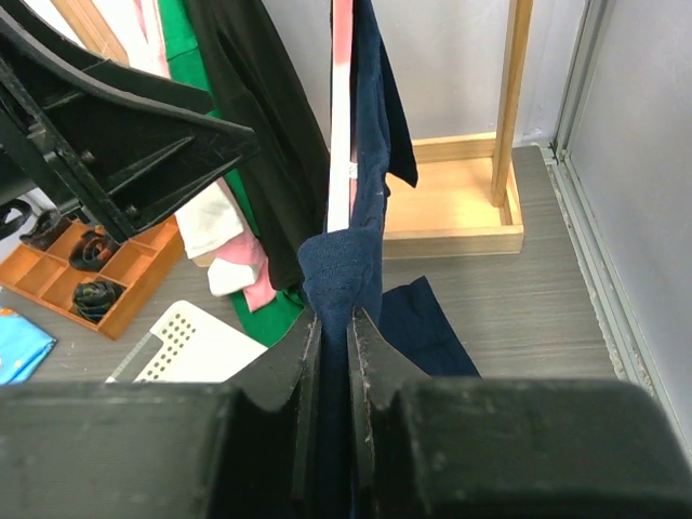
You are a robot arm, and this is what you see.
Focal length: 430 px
Give the depth of the spot at pixel x=269, y=115 relative to the camera. No need to be exact. Tell me briefly.
=> 39 cm, roughly.
How far is the spot at pixel x=673, y=403 from where the picture was taken? No need to be exact. Answer in a sentence.
=> That's 52 cm.
In the actual world, the spot at pixel x=673, y=403 is how far from the spot at pixel x=678, y=127? No need to be exact. Tell me briefly.
=> About 33 cm.
